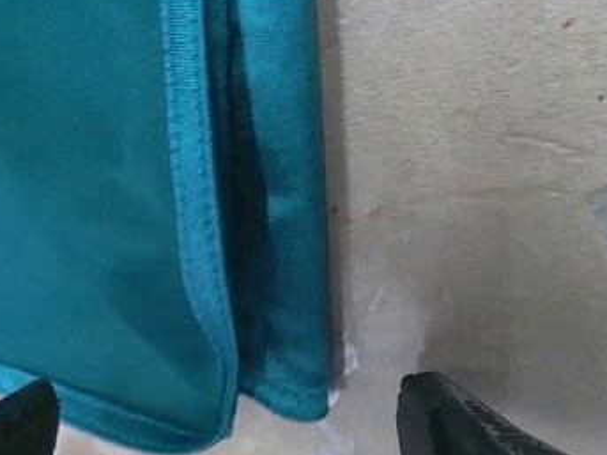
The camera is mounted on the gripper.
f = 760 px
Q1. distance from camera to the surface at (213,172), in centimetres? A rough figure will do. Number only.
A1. 14

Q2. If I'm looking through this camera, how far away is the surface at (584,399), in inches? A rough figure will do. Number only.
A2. 6

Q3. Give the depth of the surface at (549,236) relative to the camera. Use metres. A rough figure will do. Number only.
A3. 0.14

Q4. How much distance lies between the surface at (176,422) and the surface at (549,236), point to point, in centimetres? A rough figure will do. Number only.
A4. 9

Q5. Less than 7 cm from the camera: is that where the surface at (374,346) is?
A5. no

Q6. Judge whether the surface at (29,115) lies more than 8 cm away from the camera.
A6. yes

